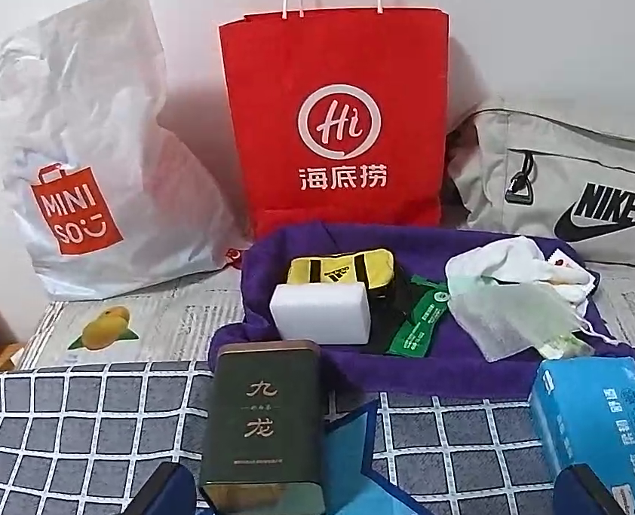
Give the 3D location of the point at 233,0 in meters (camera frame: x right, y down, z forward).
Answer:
(-0.111, -0.322, 0.506)

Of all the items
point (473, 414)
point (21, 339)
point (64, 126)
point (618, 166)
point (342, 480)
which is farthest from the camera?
point (21, 339)

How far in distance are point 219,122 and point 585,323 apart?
494mm

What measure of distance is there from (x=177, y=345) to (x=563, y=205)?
1.467 feet

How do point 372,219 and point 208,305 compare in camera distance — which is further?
point 372,219

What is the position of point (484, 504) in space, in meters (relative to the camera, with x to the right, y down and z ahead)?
(0.117, 0.174, 0.279)

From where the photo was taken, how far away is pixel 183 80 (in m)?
0.56

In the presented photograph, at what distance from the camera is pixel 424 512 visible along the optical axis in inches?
11.01

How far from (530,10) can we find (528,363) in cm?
47.3

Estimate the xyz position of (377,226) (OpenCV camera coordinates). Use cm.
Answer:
(6.7, -3.6, 52.4)

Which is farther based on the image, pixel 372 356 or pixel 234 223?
pixel 234 223

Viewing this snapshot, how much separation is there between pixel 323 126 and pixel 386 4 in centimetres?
19.9

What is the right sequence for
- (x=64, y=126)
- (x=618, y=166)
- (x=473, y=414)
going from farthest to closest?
(x=618, y=166) > (x=64, y=126) > (x=473, y=414)

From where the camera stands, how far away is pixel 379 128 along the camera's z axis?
476mm

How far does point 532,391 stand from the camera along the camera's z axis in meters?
0.34

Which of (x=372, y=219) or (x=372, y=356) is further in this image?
(x=372, y=219)

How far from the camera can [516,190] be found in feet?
1.64

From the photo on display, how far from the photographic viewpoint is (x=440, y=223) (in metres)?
0.60

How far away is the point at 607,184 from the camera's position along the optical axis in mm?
467

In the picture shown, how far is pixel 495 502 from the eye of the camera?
0.914ft

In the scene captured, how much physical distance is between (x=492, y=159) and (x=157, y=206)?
37.3cm

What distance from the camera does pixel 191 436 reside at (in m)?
0.34

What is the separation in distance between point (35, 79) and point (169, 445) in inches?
13.45
